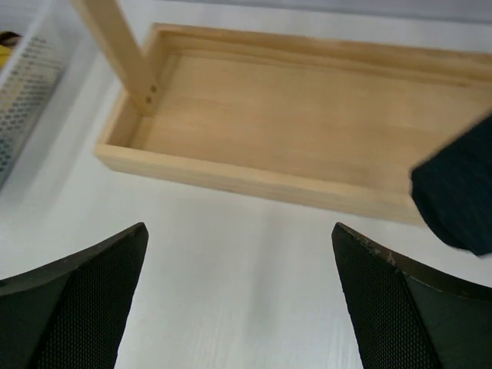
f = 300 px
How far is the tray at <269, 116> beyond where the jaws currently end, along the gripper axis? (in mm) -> 278 millimeters
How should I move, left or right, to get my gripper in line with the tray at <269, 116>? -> right
